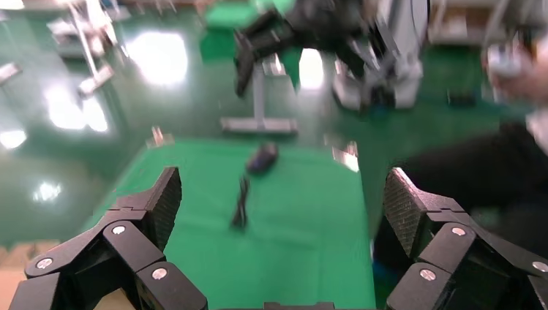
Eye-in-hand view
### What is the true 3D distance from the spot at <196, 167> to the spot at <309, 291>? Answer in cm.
38.3 centimetres.

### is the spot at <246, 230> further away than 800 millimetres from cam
No.

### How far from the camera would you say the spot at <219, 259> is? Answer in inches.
22.6 inches.

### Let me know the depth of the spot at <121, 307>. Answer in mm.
500 millimetres.

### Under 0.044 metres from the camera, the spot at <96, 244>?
No.

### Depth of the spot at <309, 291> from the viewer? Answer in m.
0.529 metres.

